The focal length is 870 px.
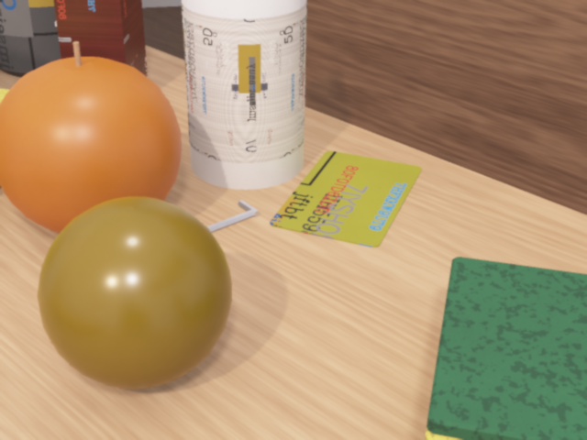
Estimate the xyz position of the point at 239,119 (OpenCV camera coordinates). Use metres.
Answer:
(-0.026, -0.049, 0.419)

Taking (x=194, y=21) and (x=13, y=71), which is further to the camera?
(x=13, y=71)

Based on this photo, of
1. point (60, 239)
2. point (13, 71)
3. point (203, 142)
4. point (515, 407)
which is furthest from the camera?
point (13, 71)

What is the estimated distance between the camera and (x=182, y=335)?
0.915 ft

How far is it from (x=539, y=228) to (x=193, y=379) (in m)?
0.187

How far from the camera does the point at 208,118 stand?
0.424 m

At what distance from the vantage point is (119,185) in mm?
360

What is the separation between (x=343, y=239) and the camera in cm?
39.7

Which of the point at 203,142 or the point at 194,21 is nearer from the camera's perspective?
the point at 194,21

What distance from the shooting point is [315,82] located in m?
0.998

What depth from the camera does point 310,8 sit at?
3.154 feet

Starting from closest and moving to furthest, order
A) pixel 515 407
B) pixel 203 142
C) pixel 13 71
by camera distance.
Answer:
pixel 515 407, pixel 203 142, pixel 13 71

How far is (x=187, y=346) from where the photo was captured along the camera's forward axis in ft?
0.927

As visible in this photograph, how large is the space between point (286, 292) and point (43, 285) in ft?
0.364

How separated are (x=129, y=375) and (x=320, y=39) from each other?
73.6 cm

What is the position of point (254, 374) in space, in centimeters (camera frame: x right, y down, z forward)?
(-1.4, 5.7, 31.7)

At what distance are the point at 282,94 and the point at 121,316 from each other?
0.594 ft

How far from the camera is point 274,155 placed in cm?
43.3

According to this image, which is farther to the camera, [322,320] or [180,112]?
[180,112]

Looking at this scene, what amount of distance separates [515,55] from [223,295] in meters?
0.588

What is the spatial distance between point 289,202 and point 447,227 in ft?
0.254

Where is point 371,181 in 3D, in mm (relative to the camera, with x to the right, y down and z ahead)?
(40, -20, 445)

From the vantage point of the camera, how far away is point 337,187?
440mm
